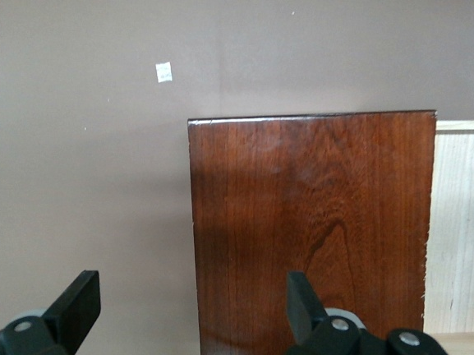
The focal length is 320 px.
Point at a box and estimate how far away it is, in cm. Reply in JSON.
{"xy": [310, 223], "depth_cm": 34.4}
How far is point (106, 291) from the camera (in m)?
0.59
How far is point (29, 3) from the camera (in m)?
0.52
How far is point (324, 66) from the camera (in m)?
0.52
